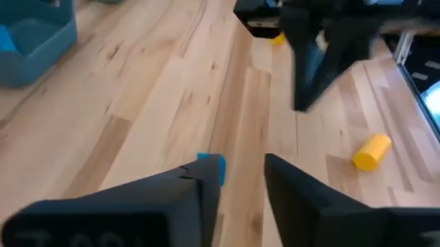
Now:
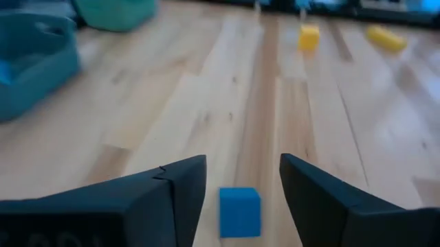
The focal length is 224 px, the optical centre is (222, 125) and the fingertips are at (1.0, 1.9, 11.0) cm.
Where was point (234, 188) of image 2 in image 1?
[208, 153]
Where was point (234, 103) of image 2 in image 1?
[212, 88]
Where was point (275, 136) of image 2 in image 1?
[241, 117]
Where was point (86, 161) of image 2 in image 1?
[95, 129]
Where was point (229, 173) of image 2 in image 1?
[205, 143]
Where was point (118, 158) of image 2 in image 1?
[120, 128]
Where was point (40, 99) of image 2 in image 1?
[47, 68]
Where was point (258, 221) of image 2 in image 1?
[223, 176]
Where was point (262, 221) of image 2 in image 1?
[225, 177]
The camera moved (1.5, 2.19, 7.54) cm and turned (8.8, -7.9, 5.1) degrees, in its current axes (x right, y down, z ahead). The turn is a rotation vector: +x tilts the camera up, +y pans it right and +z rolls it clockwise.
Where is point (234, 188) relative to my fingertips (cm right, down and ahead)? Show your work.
Match in image 1: (208, 153)
Lens distortion: small
With the camera's turn undone = (208, 153) rotated by (-8.8, 7.9, -5.1) degrees = (243, 189)
Parallax in x = 243 - 234 = 9 px, too small to triangulate
Estimated depth ≈ 19.0 cm
Right of the camera = (x - centre x) * depth / focal length = (234 - 222) * 19.0 / 224 = 1.0 cm
Down from the camera = (y - centre y) * depth / focal length = (188 - 125) * 19.0 / 224 = 5.3 cm
Offset = (right, down, depth) - fingertips = (1.0, 5.3, 19.0) - (1.0, 1.9, 11.0) = (0.0, 3.4, 8.0) cm
Between the fingers? no
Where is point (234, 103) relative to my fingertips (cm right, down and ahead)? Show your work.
Match in image 1: (212, 88)
Lens distortion: small
With the camera's turn undone = (212, 88) rotated by (-8.8, 7.9, -5.1) degrees = (241, 122)
Parallax in y = 122 - 103 = 19 px
Pixels from centre = 122 - 125 = -3 px
Depth = (focal length * move down - pixels from centre * move ahead) / parallax = (224 * 2.19 - (-3) * 7.54) / 19 = (490.56 - (-22.62)) / 19 = 513.18 / 19 = 27.0 cm
Right of the camera = (x - centre x) * depth / focal length = (234 - 222) * 27.0 / 224 = 1.4 cm
Down from the camera = (y - centre y) * depth / focal length = (103 - 125) * 27.0 / 224 = -2.7 cm
Offset = (right, down, depth) - fingertips = (1.4, -2.7, 27.0) - (1.0, 1.9, 11.0) = (0.4, -4.6, 16.0) cm
Between the fingers? no
